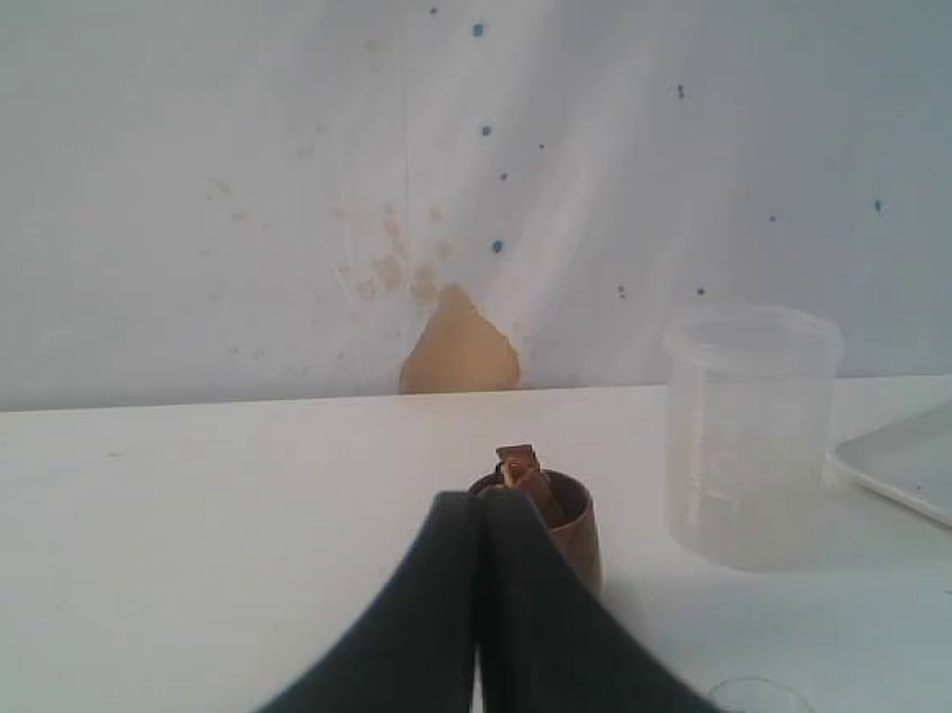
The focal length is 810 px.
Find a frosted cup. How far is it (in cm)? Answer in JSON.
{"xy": [753, 376], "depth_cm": 44.8}
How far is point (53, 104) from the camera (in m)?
0.673
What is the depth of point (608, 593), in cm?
46.5
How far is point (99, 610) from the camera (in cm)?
46.3
